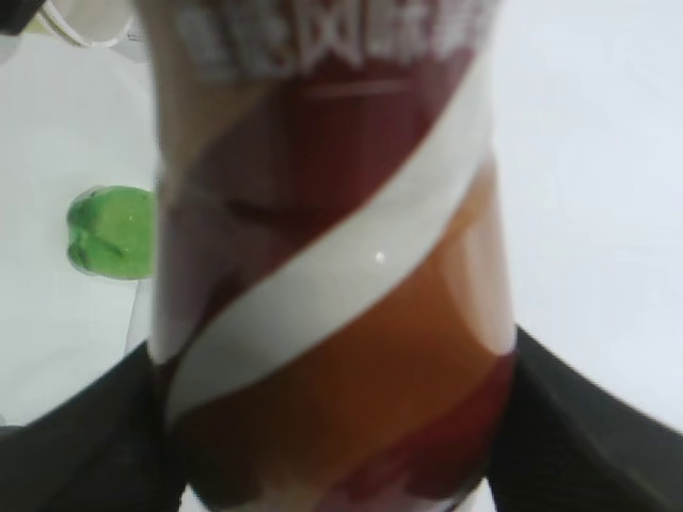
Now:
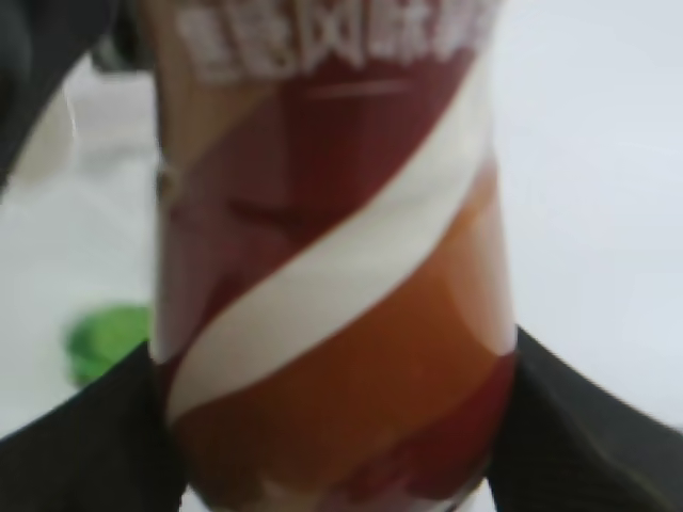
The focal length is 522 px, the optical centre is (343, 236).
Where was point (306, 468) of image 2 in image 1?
moved
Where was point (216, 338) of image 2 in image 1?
moved
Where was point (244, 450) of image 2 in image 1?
moved
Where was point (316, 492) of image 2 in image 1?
moved
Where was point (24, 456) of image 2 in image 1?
on the gripper
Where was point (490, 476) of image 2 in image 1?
on the gripper
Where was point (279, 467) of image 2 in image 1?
moved
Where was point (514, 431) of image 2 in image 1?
on the gripper
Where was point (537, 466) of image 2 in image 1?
on the gripper
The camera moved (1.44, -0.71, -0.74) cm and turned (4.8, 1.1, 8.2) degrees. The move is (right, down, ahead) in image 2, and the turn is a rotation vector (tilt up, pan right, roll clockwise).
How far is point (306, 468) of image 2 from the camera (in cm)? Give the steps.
In image 1: it moved, so can't triangulate
Depth by eye ≈ 7.5 cm
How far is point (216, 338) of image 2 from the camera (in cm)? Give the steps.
In image 1: it moved, so can't triangulate
Depth by eye ≈ 7.5 cm
